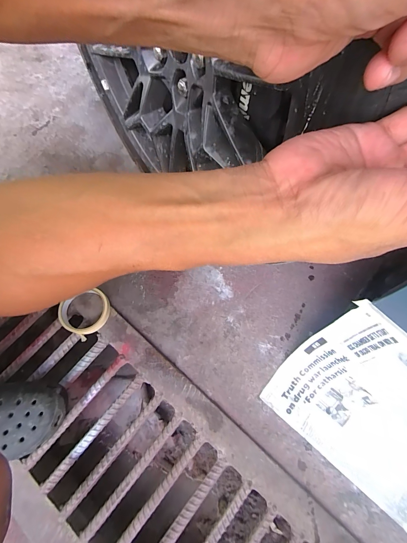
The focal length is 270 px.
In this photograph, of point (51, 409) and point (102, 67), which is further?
point (102, 67)

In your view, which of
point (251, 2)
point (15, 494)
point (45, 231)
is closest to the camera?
point (251, 2)

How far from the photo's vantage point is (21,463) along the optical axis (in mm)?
444

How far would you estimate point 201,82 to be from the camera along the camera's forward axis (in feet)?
1.156

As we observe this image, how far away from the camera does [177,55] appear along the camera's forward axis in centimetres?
37.8

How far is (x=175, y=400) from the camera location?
47.7 cm

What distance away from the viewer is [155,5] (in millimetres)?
108

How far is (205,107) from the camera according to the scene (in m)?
0.347

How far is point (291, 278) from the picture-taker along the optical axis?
57.9 centimetres

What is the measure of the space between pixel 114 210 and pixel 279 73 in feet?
0.359

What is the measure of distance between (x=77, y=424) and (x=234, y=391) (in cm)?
35.4

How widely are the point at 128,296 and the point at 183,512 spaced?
372 millimetres

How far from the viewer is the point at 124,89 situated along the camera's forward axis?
0.546 m

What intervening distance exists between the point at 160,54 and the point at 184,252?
1.292 feet

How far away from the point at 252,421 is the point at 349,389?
6.90 inches

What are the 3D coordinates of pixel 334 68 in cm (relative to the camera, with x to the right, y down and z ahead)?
(8.4, -13.0, 17.4)

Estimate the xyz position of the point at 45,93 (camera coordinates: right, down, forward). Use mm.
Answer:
(-462, -520, 793)

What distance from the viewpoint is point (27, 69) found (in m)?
0.832

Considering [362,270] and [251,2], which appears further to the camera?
[362,270]

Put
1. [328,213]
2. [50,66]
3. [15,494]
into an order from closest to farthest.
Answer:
[328,213] → [15,494] → [50,66]

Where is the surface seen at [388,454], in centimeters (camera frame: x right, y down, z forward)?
(31.4, 31.1, 46.1)

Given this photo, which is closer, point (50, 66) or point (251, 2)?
point (251, 2)

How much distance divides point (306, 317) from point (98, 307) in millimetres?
415
